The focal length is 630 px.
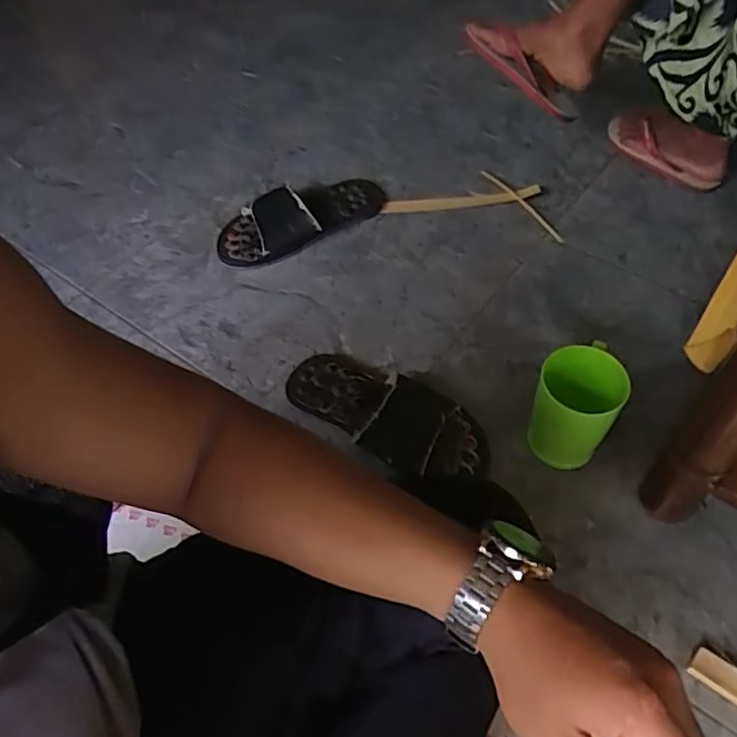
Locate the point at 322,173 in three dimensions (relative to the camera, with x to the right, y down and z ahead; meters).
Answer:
(-0.081, -0.347, 1.118)

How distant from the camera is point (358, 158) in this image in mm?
1125

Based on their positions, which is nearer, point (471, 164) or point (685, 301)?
point (685, 301)

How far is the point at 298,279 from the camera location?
37.59 inches

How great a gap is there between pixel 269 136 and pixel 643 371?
2.617 feet

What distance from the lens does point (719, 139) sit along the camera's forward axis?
3.217ft

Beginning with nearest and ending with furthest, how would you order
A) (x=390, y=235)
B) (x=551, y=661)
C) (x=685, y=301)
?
(x=551, y=661), (x=685, y=301), (x=390, y=235)

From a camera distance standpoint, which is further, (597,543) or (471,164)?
(471,164)

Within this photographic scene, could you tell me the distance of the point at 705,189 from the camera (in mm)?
1041

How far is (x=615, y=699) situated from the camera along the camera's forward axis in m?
0.291

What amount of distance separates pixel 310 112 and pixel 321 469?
98.1 centimetres

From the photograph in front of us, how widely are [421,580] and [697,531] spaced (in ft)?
1.506

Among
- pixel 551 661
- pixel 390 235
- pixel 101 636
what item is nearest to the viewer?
pixel 551 661

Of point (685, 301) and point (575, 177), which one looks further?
point (575, 177)

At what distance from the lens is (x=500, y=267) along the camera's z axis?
95.3 cm

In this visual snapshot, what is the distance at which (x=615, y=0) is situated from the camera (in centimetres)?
82.1

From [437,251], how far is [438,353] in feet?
0.683

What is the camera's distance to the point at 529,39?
0.931 m

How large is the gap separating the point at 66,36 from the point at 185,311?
110.1 cm

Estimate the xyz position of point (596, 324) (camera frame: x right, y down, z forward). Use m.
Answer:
(0.319, -0.061, 0.877)

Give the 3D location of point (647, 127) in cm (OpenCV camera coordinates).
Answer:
(47.2, -40.9, 106.6)

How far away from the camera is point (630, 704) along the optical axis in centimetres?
28.8

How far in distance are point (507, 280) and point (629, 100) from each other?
48.1cm
